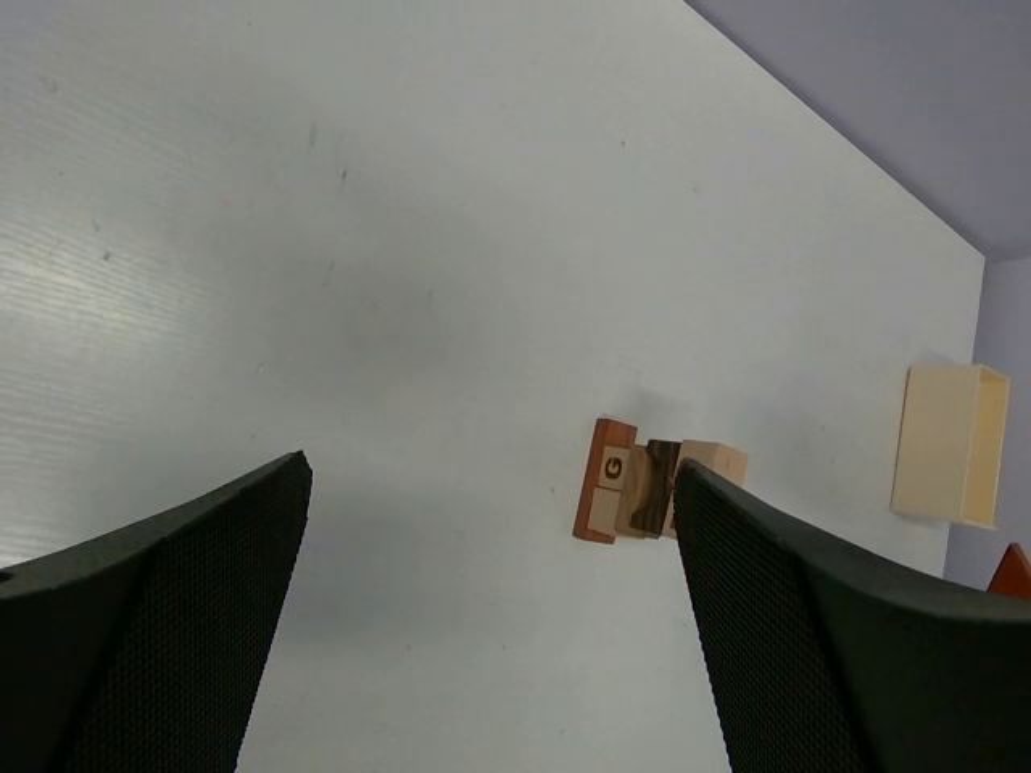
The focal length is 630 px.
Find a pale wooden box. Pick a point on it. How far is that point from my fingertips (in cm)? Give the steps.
Where the fingertips would meet: at (488, 465), depth: about 14.9 cm
Pale wooden box: at (954, 411), depth: about 66.1 cm
Forward = object depth - fingertip depth = 66.1 - 14.9 = 51.2 cm
Right of the fingertips: about 47.3 cm
Down from the fingertips: about 0.4 cm
Total distance = sqrt(forward^2 + right^2 + down^2) = sqrt(51.2^2 + 47.3^2 + 0.4^2) = 69.7 cm
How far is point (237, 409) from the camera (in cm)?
34.3
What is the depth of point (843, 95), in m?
0.593
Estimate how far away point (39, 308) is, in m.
0.297
